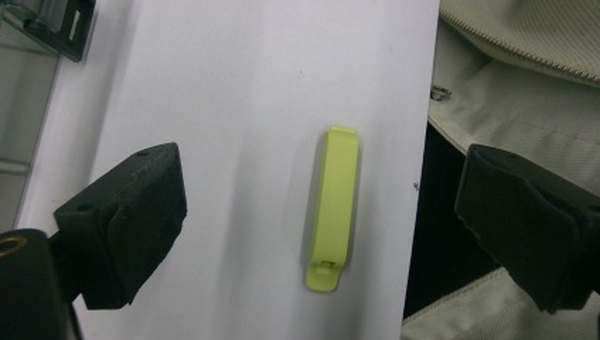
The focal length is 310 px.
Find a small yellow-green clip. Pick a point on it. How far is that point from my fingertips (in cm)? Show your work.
Where the fingertips would meet: pixel (327, 175), depth ≈ 11.2 cm
Small yellow-green clip: pixel (333, 206), depth ≈ 12.4 cm
Ahead = object depth - fingertip depth = 12.4 - 11.2 = 1.2 cm
Right of the fingertips ≈ 0.3 cm
Down from the fingertips ≈ 1.3 cm
Straight-line distance = sqrt(ahead^2 + right^2 + down^2) = sqrt(1.2^2 + 0.3^2 + 1.3^2) = 1.8 cm
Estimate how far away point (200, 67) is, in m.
0.132
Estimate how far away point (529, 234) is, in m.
0.071
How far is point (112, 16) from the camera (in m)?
0.131
